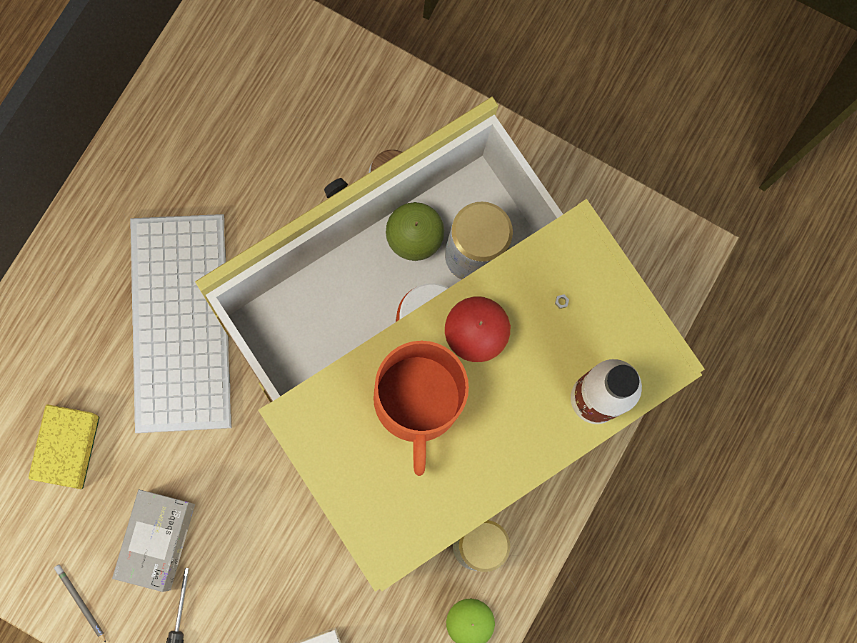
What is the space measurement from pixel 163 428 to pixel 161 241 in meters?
0.261

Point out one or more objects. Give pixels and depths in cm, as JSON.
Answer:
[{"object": "keyboard", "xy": [178, 326], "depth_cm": 182.8}, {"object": "pen", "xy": [79, 602], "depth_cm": 176.6}]

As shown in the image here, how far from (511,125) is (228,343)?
51.5cm

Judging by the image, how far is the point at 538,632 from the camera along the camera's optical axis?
2.632 metres

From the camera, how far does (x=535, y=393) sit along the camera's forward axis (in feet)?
4.444

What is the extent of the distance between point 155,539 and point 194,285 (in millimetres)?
355

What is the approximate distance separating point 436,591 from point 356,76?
742 mm

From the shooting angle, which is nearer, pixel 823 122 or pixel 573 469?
pixel 573 469

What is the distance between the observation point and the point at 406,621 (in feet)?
5.883

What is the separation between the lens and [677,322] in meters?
1.884

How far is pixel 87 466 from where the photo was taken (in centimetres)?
180.1

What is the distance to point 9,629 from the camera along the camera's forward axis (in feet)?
8.467

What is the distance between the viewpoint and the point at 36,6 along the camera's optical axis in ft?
9.185

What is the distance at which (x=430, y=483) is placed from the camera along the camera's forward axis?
1.333 metres

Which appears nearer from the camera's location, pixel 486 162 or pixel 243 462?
pixel 486 162

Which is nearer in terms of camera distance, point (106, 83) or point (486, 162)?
point (486, 162)

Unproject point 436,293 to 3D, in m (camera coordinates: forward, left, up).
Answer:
(1.395, -0.009, 0.030)

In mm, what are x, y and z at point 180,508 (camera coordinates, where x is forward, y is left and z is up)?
(1728, 324, -244)
